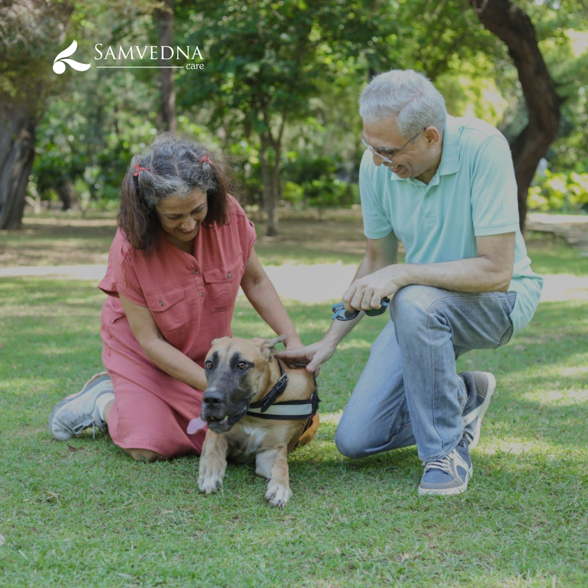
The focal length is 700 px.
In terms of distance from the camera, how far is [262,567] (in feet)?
8.35

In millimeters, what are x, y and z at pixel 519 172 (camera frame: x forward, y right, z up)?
(14938, 4796, 2591)

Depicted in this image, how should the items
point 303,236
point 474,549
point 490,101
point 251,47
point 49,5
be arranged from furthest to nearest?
point 490,101
point 303,236
point 251,47
point 49,5
point 474,549

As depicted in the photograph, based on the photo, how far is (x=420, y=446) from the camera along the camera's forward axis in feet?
10.9

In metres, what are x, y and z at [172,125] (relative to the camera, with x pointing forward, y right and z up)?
(13.99, -2.43, 3.36)

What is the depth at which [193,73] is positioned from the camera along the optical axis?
14031 mm

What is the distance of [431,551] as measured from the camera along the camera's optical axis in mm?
2654

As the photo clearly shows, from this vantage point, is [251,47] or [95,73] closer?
[251,47]

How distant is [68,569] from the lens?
8.36 feet

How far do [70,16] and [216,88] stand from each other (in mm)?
3950

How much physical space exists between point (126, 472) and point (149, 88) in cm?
1710

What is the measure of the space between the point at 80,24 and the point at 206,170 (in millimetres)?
9781

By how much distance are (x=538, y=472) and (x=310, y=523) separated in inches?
48.1

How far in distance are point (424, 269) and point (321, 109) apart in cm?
2541

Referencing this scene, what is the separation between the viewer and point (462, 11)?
17.1 meters

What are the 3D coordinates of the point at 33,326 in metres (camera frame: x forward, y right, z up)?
(7.15, -2.65, -0.33)

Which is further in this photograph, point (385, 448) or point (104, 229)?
point (104, 229)

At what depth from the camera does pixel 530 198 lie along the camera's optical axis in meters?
29.5

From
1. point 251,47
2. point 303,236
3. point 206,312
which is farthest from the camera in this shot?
point 303,236

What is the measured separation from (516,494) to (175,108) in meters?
13.5

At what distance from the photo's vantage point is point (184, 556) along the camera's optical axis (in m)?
2.66

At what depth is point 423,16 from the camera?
17.1 meters

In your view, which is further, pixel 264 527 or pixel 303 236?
pixel 303 236
